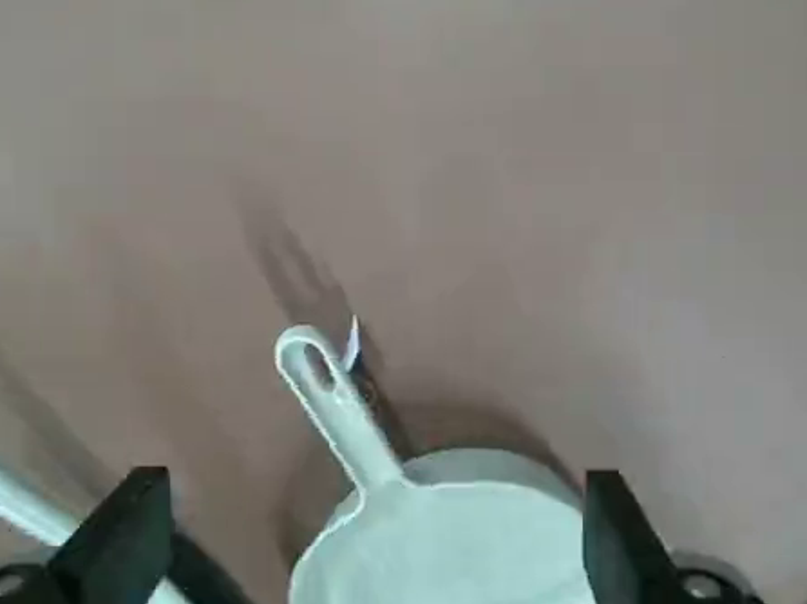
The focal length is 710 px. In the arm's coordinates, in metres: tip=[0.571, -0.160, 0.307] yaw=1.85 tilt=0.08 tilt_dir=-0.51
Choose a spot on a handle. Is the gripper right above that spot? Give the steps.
Handle: pixel (310, 364)
Where the gripper would land: (440, 244)
Error right in the picture ≈ -0.073 m
Error up in the picture ≈ -0.060 m
Picture right, in the arm's axes = (cos(yaw), sin(yaw)) = (cos(1.85), sin(1.85)) = (-0.276, 0.961)
Picture up, in the arm's axes = (-sin(yaw), cos(yaw)) = (-0.961, -0.276)
Move = error right * picture right + error up * picture up = -0.073 * (-0.276, 0.961) + (-0.060) * (-0.961, -0.276) = (0.078, -0.054) m
Target = tip + move = (0.571, -0.160) + (0.078, -0.054) = (0.649, -0.214) m
Length of the move = sqrt(0.078^2 + (-0.054)^2) = 0.095 m
Lined up (within 0.02 m)? 0.095 >= 0.02, so no
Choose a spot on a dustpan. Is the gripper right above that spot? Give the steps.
Dustpan: pixel (449, 554)
Where the gripper would land: (440, 244)
Error right in the picture ≈ 0.007 m
Error up in the picture ≈ -0.227 m
Picture right, in the arm's axes = (cos(yaw), sin(yaw)) = (cos(1.85), sin(1.85)) = (-0.276, 0.961)
Picture up, in the arm's axes = (-sin(yaw), cos(yaw)) = (-0.961, -0.276)
Move = error right * picture right + error up * picture up = 0.007 * (-0.276, 0.961) + (-0.227) * (-0.961, -0.276) = (0.216, 0.069) m
Target = tip + move = (0.571, -0.160) + (0.216, 0.069) = (0.787, -0.091) m
Length of the move = sqrt(0.216^2 + 0.069^2) = 0.227 m
Lined up (within 0.02 m)? 0.227 >= 0.02, so no
